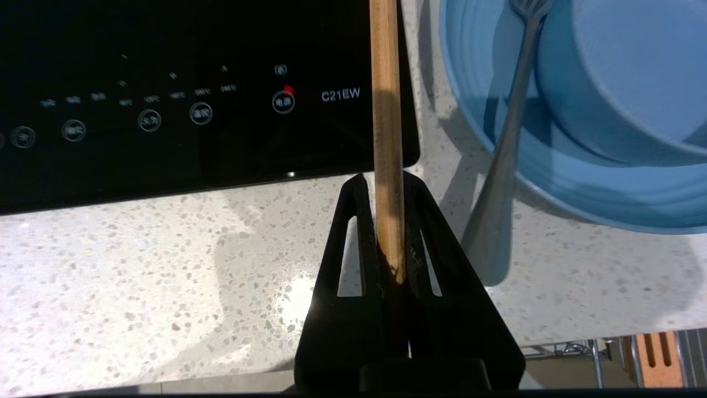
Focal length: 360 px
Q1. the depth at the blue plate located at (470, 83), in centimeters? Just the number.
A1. 18.2

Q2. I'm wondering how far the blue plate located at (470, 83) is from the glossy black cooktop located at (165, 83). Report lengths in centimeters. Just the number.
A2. 17.1

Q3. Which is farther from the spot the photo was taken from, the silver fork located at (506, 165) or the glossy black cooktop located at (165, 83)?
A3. glossy black cooktop

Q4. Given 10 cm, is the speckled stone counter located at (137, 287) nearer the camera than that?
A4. no

